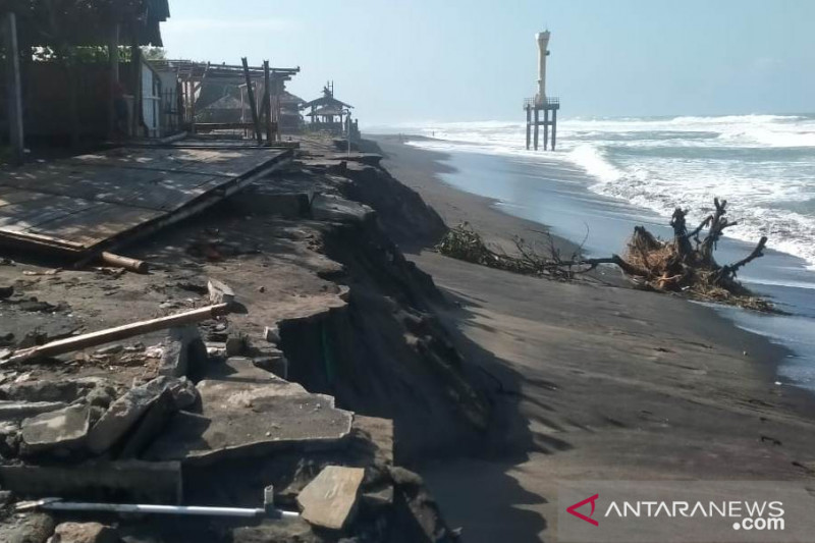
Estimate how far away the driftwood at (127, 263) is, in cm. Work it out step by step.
Edge pixels: (100, 256), (148, 268)
Actual span ~ 39.2 cm
Span in pixels = sqrt((148 - 100)**2 + (268 - 256)**2) = 49 px
Focal length ~ 970 px
Depth = focal length * actual span / span in pixels = 970 * 39.2 / 49 = 776.0 cm
